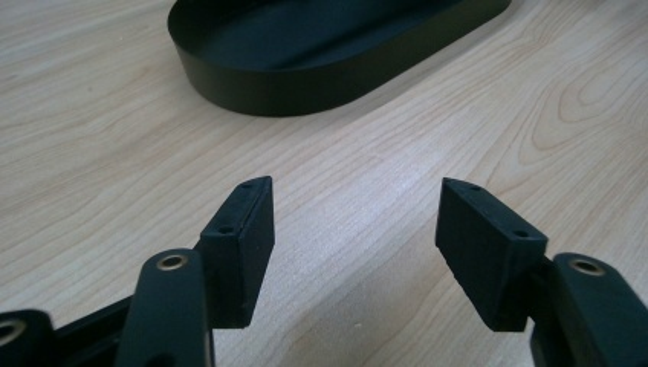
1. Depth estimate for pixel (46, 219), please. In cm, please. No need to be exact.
16 cm
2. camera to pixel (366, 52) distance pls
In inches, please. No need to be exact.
7 in
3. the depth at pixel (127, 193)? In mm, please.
165 mm
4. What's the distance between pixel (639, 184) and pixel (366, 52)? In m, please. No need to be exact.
0.15 m
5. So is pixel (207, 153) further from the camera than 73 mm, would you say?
Yes
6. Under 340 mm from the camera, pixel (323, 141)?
Yes
